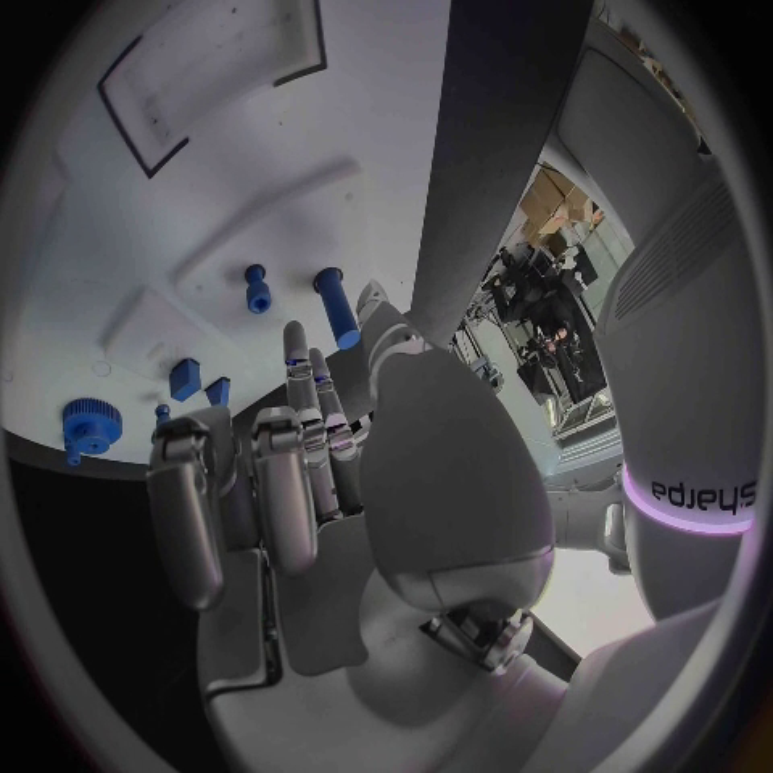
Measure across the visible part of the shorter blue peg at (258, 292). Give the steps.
Physical size ≈ 2.3 cm
Edge pixels: (256, 264), (260, 312)
Size in the image = sqrt((260 - 256)^2 + (312 - 264)^2) = 48 px
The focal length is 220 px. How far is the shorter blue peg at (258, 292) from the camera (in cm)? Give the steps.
Depth = focal length * physical size / size in the image = 220 * 2.3 / 48 = 10.5 cm
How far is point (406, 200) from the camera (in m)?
0.125
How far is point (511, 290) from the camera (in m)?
2.404
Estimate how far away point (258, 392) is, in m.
0.217
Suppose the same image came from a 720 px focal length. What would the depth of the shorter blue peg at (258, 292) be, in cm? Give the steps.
Depth = focal length * physical size / size in the image = 720 * 2.3 / 48 = 34.5 cm
